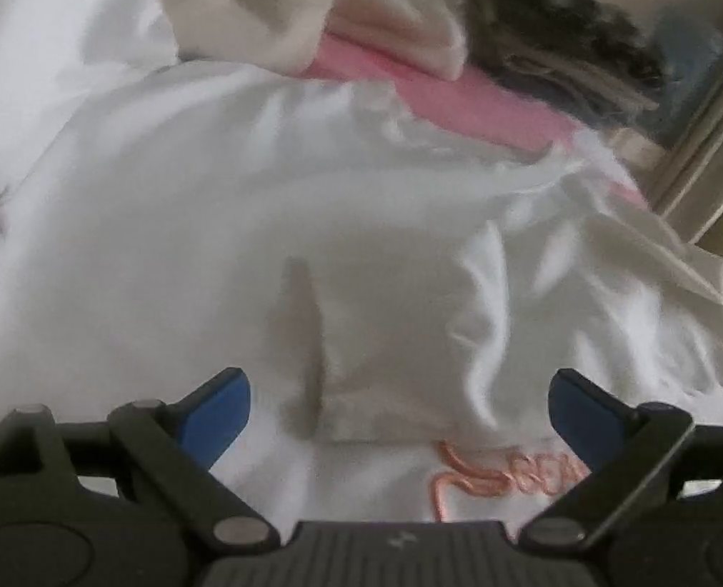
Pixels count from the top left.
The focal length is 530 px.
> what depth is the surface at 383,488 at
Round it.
~8 in.
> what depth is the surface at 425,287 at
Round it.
~11 in.
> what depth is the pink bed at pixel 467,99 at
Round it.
~20 in.
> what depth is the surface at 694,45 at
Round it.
~49 in.
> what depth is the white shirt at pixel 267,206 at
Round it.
~11 in.
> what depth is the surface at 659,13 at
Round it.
~54 in.
